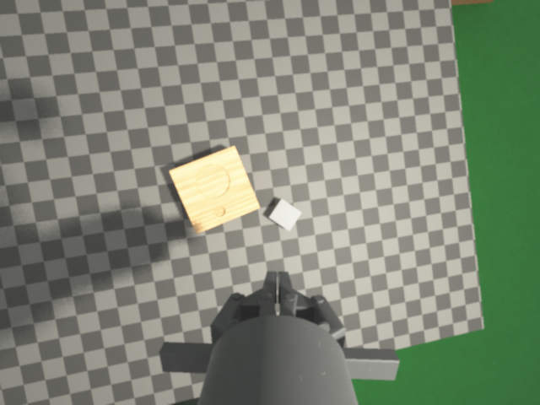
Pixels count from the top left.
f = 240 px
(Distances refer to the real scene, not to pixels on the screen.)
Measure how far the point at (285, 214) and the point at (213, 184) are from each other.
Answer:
Approximately 11 cm.
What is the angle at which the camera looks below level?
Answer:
Approximately 83 deg.
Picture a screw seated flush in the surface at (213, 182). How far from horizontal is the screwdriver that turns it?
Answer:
Approximately 90 deg.
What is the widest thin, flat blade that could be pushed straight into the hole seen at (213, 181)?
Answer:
Approximately 4 cm.
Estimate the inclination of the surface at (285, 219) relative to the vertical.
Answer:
Approximately 90 deg.
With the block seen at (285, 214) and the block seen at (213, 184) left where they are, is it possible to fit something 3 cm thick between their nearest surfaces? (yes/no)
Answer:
No.
